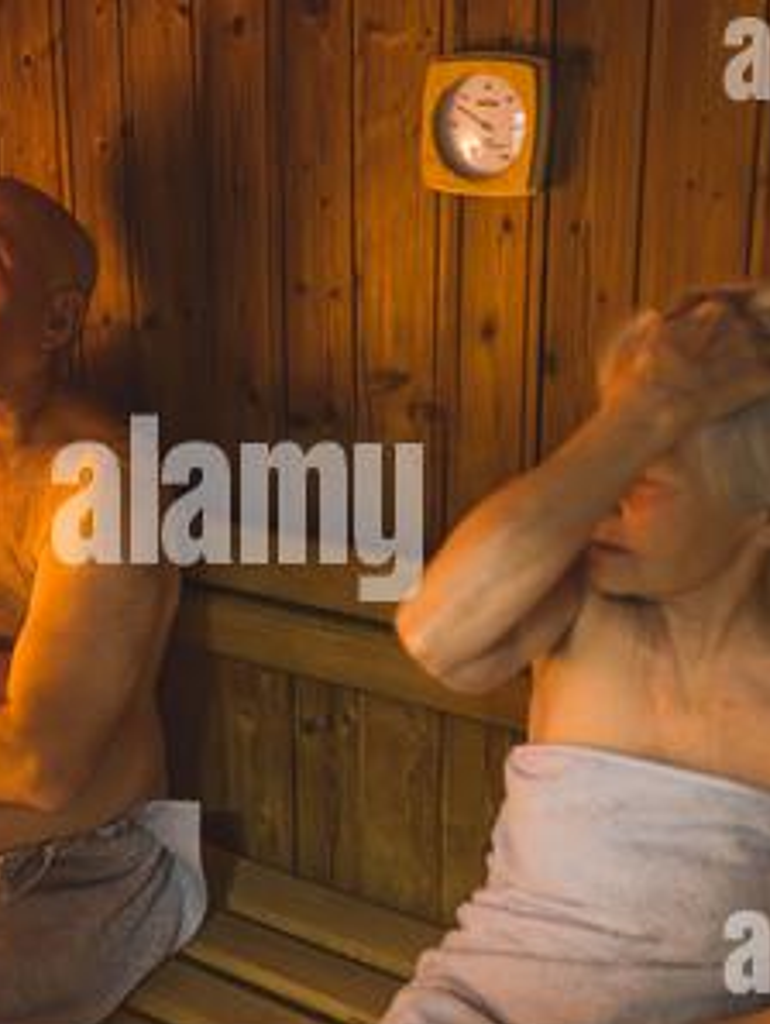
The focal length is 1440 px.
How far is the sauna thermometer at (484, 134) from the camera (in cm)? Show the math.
Opposite edges: (484, 52), (484, 198)
True size ≈ 18.8 cm
Size in the image = 198 - 52 = 146 px
Depth = focal length * true size / size in the image = 1440 * 18.8 / 146 = 185.4 cm
